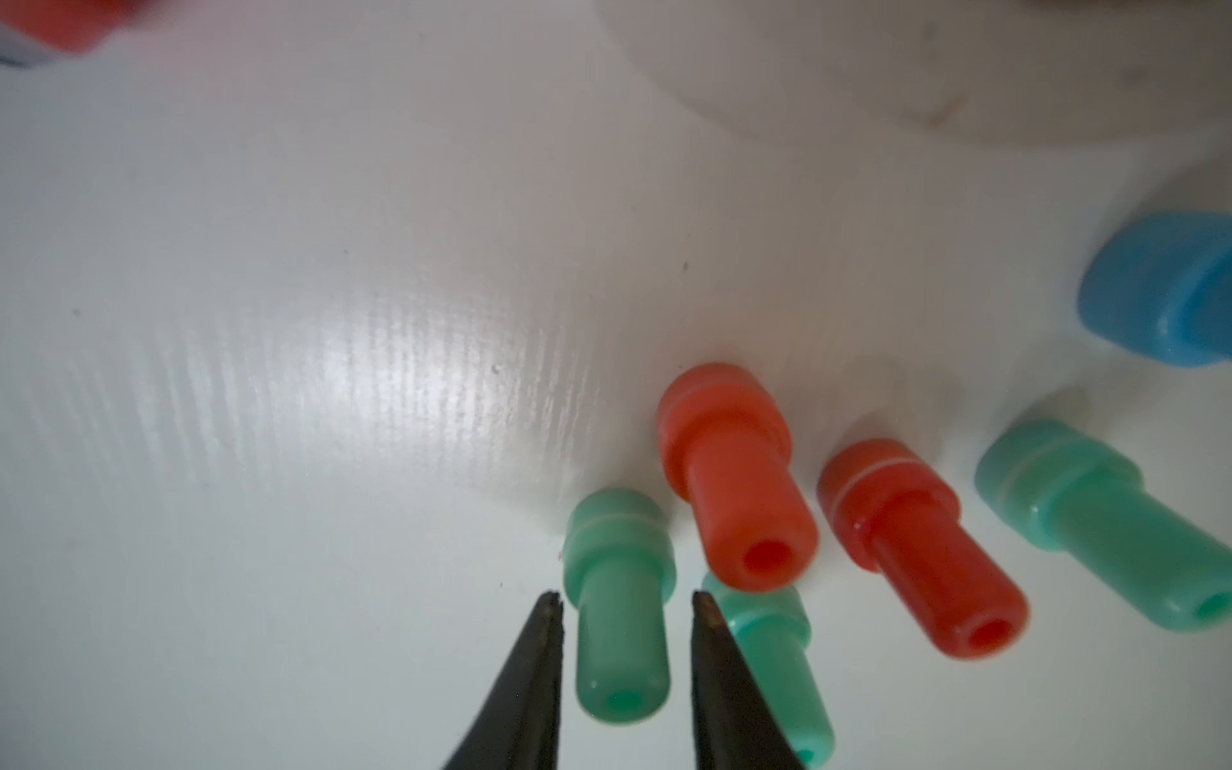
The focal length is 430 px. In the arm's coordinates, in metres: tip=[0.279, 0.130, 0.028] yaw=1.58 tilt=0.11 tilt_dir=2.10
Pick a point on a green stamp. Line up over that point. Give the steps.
Green stamp: at (620, 633)
Where the gripper would land: (629, 623)
Gap right in the picture ≈ -0.003 m
Gap up in the picture ≈ 0.009 m (as if seen from straight overhead; perspective puts the point's pixel below the landing spot)
Picture right, in the arm's axes = (cos(yaw), sin(yaw)) = (cos(1.58), sin(1.58)) = (-0.009, 1.000)
Picture up, in the arm's axes = (-sin(yaw), cos(yaw)) = (-1.000, -0.009)
Move = gap right * picture right + gap up * picture up = -0.003 * (-0.009, 1.000) + 0.009 * (-1.000, -0.009) = (-0.009, -0.003) m
Target = tip + move = (0.279, 0.130) + (-0.009, -0.003) = (0.270, 0.127) m
Distance to move = sqrt((-0.009)^2 + (-0.003)^2) = 0.009 m
Lined up to begin with (within 0.02 m)? 0.009 < 0.02, so yes
